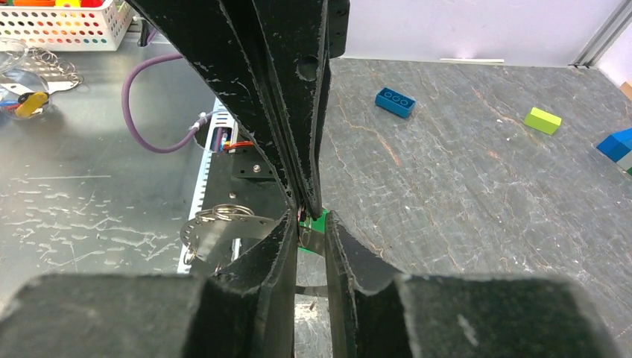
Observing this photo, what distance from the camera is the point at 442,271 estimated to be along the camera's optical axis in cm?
39.5

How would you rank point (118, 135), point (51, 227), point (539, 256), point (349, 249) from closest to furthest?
point (349, 249)
point (51, 227)
point (539, 256)
point (118, 135)

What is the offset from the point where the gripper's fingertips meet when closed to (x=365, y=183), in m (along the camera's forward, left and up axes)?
(0.323, -0.076, 0.012)

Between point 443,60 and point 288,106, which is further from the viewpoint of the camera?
point 443,60

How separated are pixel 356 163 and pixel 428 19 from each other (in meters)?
0.43

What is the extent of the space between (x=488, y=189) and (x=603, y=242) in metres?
0.16

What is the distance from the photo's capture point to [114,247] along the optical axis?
0.38 metres

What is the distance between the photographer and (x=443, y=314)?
3.2cm

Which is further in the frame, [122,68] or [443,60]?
[443,60]

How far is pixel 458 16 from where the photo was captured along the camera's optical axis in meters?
0.70

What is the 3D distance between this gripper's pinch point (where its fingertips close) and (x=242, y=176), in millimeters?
318

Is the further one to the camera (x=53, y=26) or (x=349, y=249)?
(x=53, y=26)

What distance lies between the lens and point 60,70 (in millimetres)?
559

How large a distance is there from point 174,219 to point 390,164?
1.042 ft

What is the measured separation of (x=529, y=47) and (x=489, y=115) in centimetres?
32.4

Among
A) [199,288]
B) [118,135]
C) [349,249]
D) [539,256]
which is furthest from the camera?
[118,135]

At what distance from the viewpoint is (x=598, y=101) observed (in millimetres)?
647

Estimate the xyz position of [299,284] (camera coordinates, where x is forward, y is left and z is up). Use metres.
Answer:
(0.373, 0.017, -0.121)

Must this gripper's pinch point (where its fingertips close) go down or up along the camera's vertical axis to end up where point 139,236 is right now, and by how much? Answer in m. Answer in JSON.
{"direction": "down", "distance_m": 0.052}

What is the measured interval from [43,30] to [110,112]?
8.79 inches

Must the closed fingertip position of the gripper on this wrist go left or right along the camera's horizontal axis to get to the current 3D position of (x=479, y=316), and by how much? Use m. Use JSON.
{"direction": "right", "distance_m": 0.018}

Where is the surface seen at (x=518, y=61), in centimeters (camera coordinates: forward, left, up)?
(79.2, -50.6, 29.4)

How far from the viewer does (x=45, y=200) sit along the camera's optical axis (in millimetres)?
411

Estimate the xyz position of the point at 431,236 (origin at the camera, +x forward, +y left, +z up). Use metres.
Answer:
(0.425, -0.155, -0.075)

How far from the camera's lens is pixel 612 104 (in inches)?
25.35

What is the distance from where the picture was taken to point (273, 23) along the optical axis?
9.2 cm

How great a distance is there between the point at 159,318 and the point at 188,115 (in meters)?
0.55
